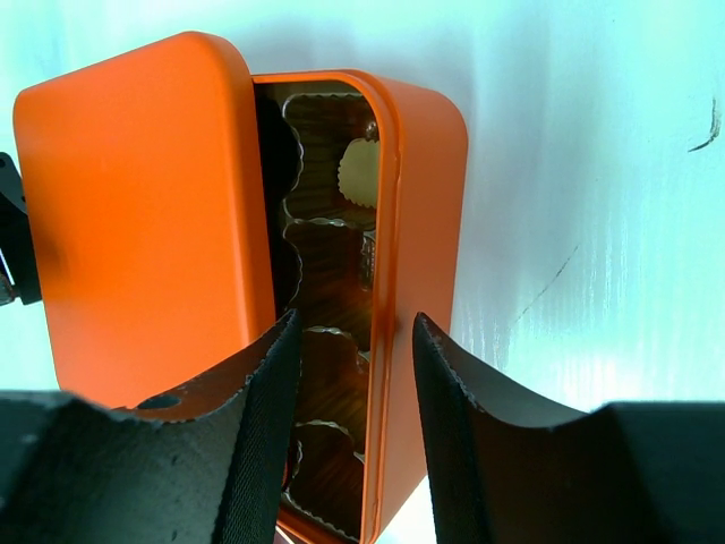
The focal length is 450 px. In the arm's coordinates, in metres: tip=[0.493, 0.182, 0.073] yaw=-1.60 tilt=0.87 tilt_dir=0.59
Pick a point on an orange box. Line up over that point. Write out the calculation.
Orange box: at (189, 212)
Going straight down, the gripper lands at: (427, 293)
Gap right in the image: about -0.055 m
Gap up in the image: about 0.036 m
Image right, in the arm's axes = (cos(yaw), sin(yaw)) = (cos(-1.60), sin(-1.60)) = (-0.029, -1.000)
Image up, in the arm's axes = (-sin(yaw), cos(yaw)) = (1.000, -0.029)
Move = gap right * image right + gap up * image up = -0.055 * (-0.029, -1.000) + 0.036 * (1.000, -0.029) = (0.038, 0.054) m
Goal = tip + move = (0.493, 0.182) + (0.038, 0.054) = (0.531, 0.236) m
Length of the move = sqrt(0.038^2 + 0.054^2) = 0.066 m
Lined up before moving (within 0.02 m)? 0.066 >= 0.02, so no
